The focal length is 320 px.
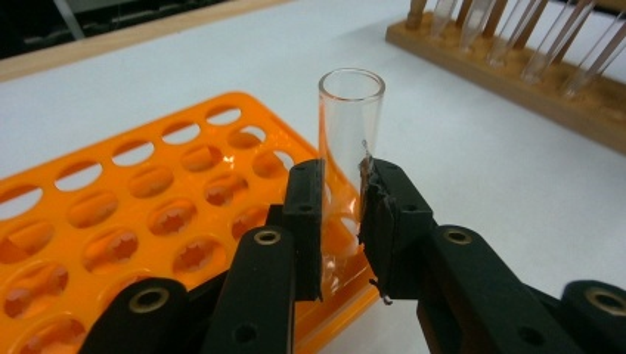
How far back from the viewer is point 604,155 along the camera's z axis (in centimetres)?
21.4

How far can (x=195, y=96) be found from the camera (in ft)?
0.84

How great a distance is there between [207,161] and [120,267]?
0.182 feet

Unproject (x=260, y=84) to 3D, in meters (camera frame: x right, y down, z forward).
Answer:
(-0.044, -0.077, 0.267)

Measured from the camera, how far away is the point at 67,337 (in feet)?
0.32

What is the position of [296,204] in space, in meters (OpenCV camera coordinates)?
(-0.004, 0.006, 0.077)

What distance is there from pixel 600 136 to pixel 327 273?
0.775ft

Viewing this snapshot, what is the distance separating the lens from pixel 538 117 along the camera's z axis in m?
0.24

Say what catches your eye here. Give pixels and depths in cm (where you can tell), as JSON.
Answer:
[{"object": "clear test tube", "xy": [350, 126]}, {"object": "orange rack", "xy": [111, 221], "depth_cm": 11.9}]

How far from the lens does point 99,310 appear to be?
0.319 feet

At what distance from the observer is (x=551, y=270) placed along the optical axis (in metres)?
0.16

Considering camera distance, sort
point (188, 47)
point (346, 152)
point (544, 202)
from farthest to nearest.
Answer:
1. point (188, 47)
2. point (544, 202)
3. point (346, 152)

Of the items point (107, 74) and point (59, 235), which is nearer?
point (59, 235)

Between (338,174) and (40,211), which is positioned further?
(40,211)

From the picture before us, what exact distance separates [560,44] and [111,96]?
13.46 inches

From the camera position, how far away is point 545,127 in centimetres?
23.4

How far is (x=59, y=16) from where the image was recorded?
1613mm

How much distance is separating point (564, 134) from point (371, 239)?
8.71 inches
